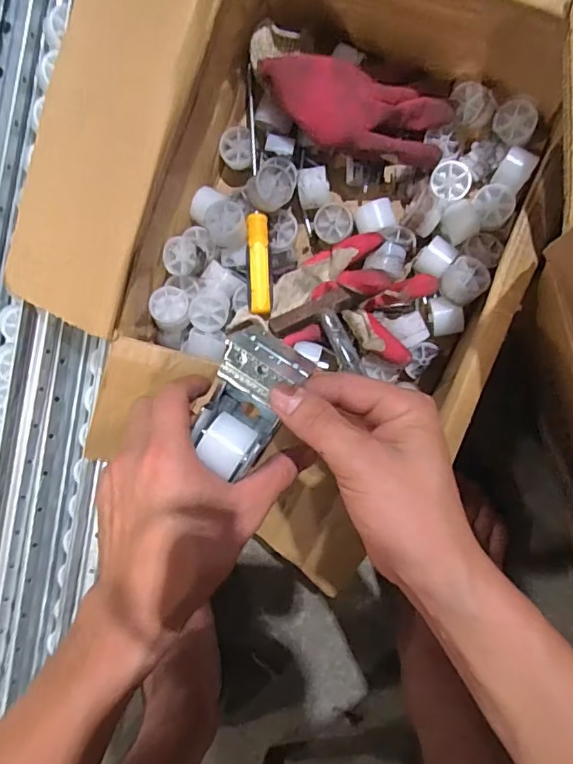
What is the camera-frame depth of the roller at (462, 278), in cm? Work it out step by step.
Edge pixels: (479, 260), (447, 300)
Real size across the line of sight ~ 4.3 cm
Size in pixels = sqrt((479 - 447)**2 + (300 - 260)**2) = 51 px
Focal length ~ 510 px
Distance = focal length * real size / size in pixels = 510 * 4.3 / 51 = 43.0 cm
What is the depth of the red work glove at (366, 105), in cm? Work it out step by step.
Edge pixels: (257, 60), (446, 124)
Real size across the line of sight ~ 16.7 cm
Size in pixels = sqrt((446 - 257)**2 + (124 - 60)**2) = 200 px
Distance = focal length * real size / size in pixels = 510 * 16.7 / 200 = 42.6 cm
